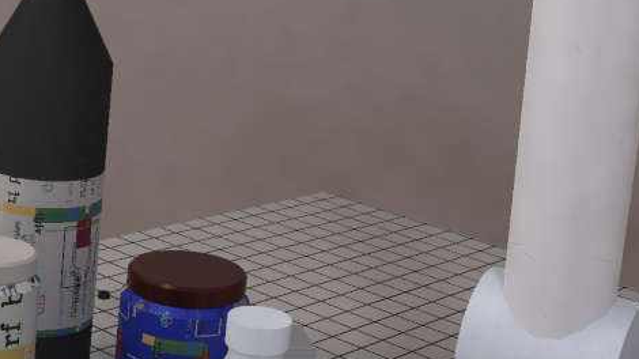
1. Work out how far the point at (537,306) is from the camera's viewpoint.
66.0 centimeters
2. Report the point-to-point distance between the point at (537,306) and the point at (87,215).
41.1 centimeters
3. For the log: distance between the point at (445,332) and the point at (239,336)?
59.1 centimeters
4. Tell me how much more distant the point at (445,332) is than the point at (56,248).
23.8 centimeters
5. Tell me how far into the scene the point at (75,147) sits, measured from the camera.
94.5 centimeters
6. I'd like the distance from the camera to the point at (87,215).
96.9 centimeters
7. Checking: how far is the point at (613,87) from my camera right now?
61.3 centimeters
